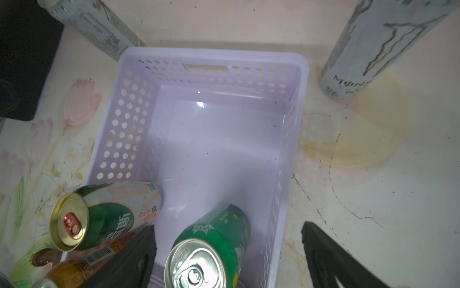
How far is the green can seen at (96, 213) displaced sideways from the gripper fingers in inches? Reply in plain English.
The horizontal offset in the image from the tool tip to the green can seen at (96, 213) is 5.6 in left.
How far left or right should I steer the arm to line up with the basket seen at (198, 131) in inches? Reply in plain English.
I need to move sideways to line up with the basket, and the move is 2.0 in left.
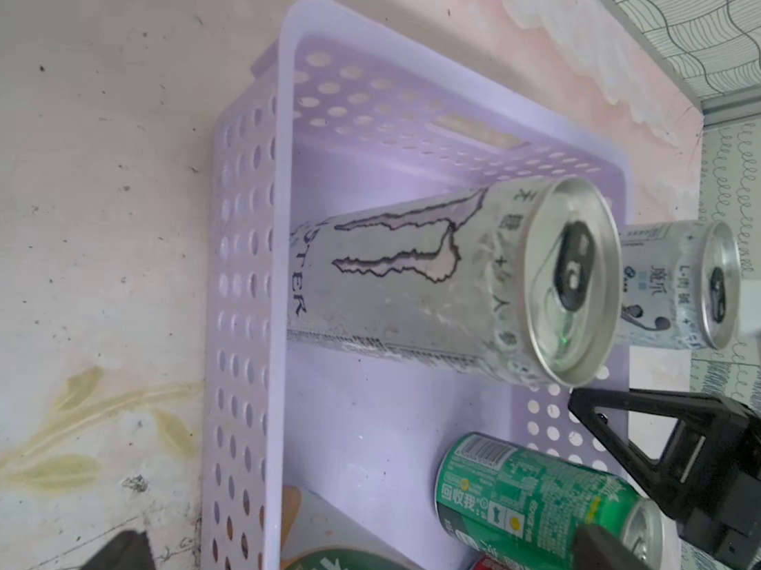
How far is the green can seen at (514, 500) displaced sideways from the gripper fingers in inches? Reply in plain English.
The horizontal offset in the image from the tool tip to the green can seen at (514, 500) is 3.3 in right.
